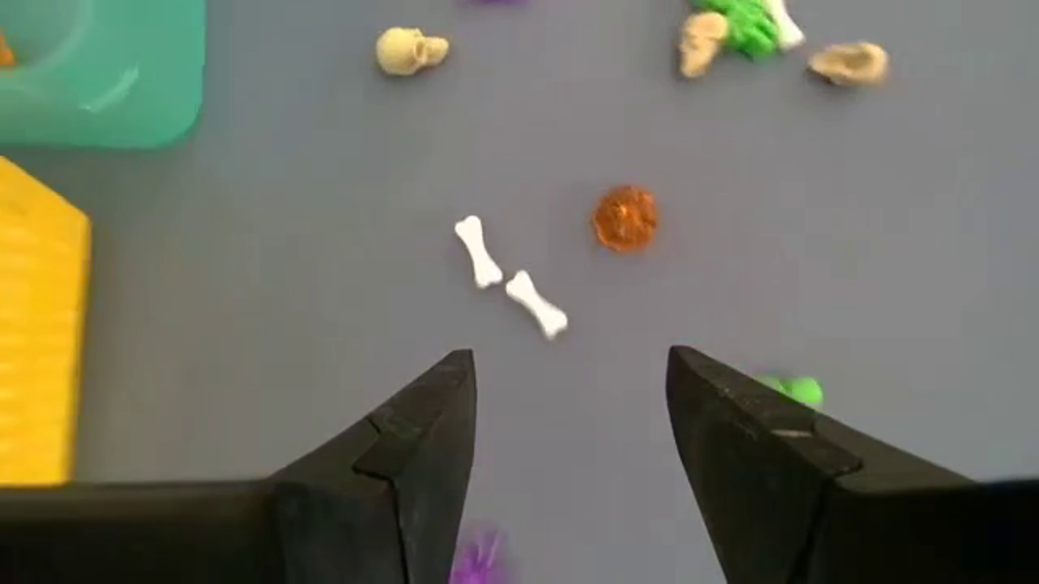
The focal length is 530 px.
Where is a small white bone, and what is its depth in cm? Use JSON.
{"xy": [521, 291], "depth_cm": 18.9}
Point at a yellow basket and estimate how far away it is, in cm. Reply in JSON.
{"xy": [44, 227], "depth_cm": 15.2}
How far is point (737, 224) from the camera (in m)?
0.20
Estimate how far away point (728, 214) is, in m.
0.20
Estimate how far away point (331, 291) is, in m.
0.18
